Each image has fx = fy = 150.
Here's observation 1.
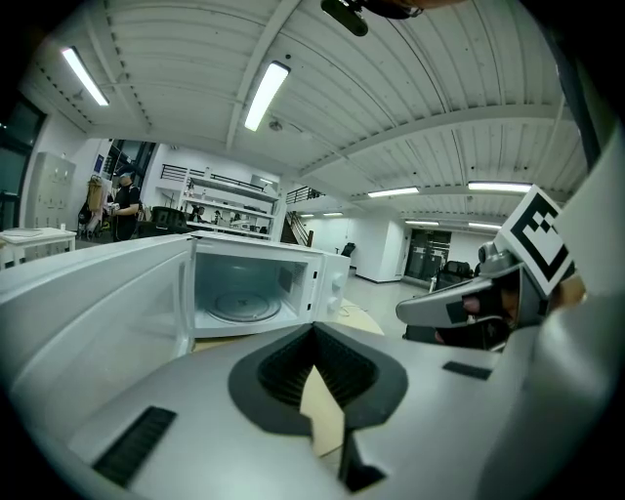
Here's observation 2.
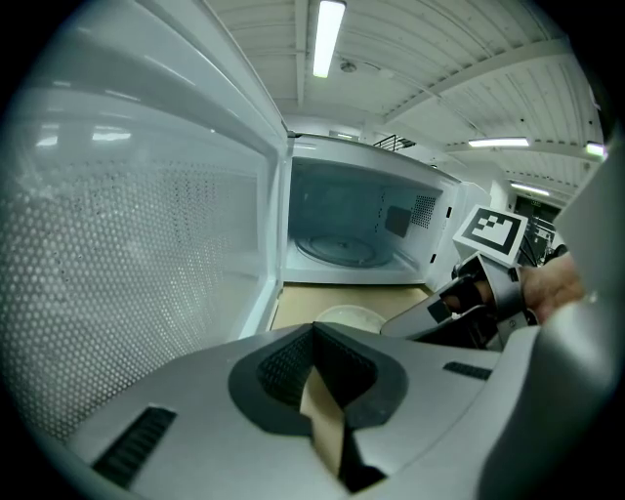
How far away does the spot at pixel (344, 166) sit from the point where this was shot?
Looks like 0.21 meters.

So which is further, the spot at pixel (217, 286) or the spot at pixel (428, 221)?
Probably the spot at pixel (428, 221).

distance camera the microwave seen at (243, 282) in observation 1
Depth: 0.57 meters.

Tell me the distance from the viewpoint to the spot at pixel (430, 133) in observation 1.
I'd say 1.45 meters.

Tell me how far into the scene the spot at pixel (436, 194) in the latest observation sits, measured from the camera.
0.23 meters, roughly.

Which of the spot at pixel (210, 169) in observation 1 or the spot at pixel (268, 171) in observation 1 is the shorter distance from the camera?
The spot at pixel (210, 169) in observation 1 is closer.

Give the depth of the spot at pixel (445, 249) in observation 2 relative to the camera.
I'd estimate 0.25 meters.

